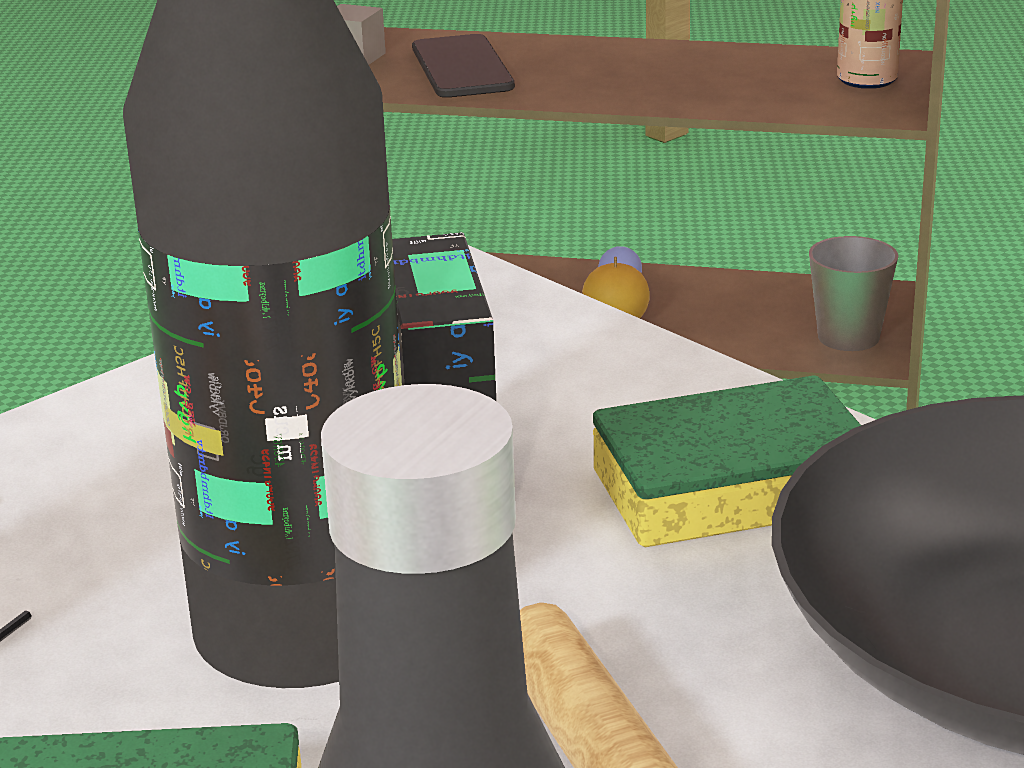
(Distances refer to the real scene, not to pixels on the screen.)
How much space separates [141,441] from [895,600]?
0.306 metres

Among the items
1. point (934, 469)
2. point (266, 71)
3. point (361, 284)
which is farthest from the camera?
point (934, 469)

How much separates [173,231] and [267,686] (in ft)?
0.521

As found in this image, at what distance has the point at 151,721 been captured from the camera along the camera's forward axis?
0.612 meters

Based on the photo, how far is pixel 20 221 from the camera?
8.888 ft

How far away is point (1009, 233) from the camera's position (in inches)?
101.11

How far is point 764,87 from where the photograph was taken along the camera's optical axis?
5.602ft

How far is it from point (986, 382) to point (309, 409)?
1738 mm

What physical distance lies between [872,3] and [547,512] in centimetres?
105.5

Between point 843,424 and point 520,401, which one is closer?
point 843,424

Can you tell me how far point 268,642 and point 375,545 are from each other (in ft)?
1.082

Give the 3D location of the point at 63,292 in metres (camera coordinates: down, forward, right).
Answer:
(-0.118, 2.499, -0.579)

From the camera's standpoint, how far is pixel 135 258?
2586mm

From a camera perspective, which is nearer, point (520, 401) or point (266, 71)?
point (266, 71)

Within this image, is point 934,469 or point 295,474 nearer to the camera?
point 295,474

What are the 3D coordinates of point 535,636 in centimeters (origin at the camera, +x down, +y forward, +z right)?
(7.9, 60.5, 0.7)

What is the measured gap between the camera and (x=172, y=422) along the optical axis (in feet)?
1.960

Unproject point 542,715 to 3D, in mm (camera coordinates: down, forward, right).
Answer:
(101, 591, 9)

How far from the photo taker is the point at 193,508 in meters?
0.606

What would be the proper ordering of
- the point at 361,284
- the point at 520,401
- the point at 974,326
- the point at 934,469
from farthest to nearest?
the point at 974,326 > the point at 520,401 > the point at 934,469 > the point at 361,284

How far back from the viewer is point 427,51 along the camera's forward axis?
179.8 centimetres

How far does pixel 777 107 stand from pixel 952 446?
1012 mm

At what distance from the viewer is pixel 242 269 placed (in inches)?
21.84
